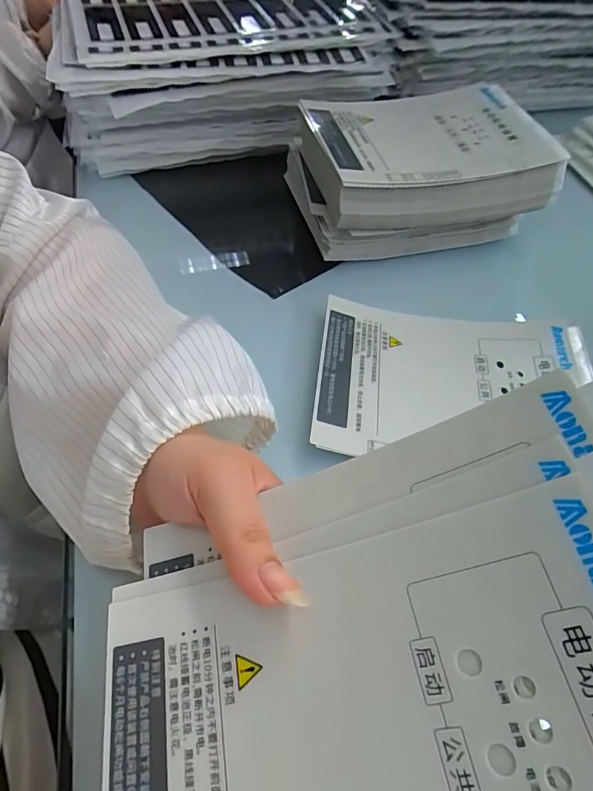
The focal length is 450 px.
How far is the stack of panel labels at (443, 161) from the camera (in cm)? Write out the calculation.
Edge pixels: (286, 184), (569, 159)
Physical size ≈ 25.0 cm
Apparent size = √((569 − 286)² + (184 − 159)²) = 284 px
Depth = focal length × physical size ÷ apparent size = 450 × 25.0 ÷ 284 = 39.6 cm
